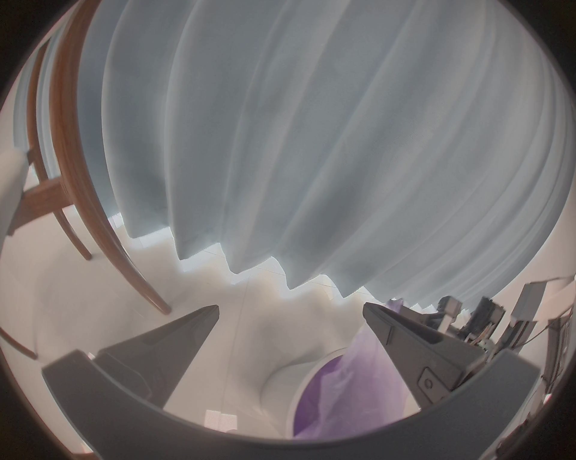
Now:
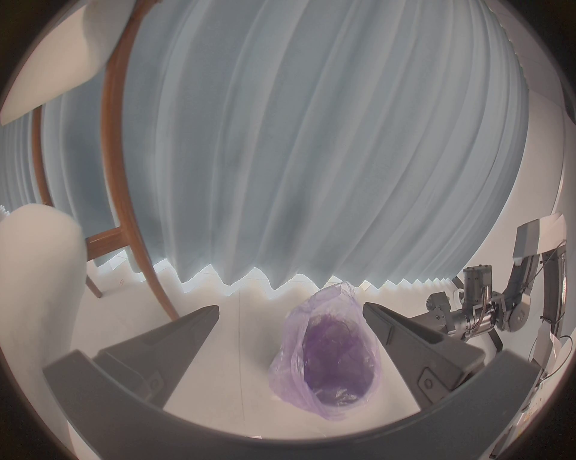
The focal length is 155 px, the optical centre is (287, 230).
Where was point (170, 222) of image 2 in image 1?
[169, 180]
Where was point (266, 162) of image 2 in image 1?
[321, 110]
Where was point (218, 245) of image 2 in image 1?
[231, 222]
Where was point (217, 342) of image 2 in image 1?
[207, 341]
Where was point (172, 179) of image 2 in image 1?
[176, 117]
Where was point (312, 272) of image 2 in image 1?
[339, 276]
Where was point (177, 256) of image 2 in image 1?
[176, 227]
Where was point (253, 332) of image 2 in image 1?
[254, 337]
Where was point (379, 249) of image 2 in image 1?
[423, 266]
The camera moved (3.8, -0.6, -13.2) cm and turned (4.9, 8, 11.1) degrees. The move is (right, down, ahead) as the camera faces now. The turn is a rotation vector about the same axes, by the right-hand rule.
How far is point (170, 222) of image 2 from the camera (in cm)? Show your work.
In image 1: (169, 180)
Lens distortion: too large to triangulate
Depth by eye ≈ 34.0 cm
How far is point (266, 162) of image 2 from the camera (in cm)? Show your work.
In image 1: (321, 110)
Lens distortion: too large to triangulate
Depth by eye ≈ 34.5 cm
